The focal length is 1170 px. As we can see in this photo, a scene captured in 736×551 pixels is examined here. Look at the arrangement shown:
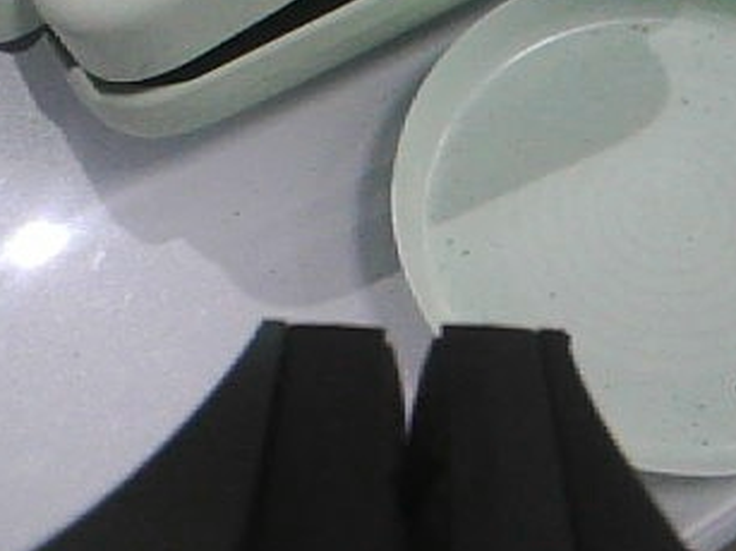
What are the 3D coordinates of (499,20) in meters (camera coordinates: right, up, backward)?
(0.047, 0.091, -0.411)

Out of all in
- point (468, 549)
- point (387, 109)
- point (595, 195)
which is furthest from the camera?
point (387, 109)

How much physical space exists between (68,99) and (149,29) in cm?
11.2

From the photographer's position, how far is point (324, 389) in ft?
0.345

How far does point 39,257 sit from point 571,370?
0.334 metres

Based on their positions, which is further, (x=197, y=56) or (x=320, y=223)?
(x=320, y=223)

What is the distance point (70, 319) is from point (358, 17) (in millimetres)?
140

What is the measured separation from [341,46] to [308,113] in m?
0.043

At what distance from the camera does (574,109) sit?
0.412m

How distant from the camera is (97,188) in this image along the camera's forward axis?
42.3cm

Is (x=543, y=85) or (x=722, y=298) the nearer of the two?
(x=722, y=298)

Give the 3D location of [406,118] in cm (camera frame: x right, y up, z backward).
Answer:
(1.3, 5.3, -39.7)

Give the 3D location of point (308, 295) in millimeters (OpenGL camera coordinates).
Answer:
(-20, -7, -401)

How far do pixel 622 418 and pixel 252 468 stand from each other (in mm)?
294

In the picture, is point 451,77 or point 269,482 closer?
point 269,482

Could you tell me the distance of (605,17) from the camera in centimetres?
42.3

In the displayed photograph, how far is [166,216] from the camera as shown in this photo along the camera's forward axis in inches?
16.39

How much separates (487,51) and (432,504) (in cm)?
33.8

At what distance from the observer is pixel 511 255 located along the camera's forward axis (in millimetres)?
394

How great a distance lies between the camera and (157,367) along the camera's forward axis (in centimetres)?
39.6

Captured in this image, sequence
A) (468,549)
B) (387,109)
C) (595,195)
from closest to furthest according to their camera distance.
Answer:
(468,549), (595,195), (387,109)

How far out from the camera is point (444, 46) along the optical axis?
0.434m

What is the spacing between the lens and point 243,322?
1.310 ft
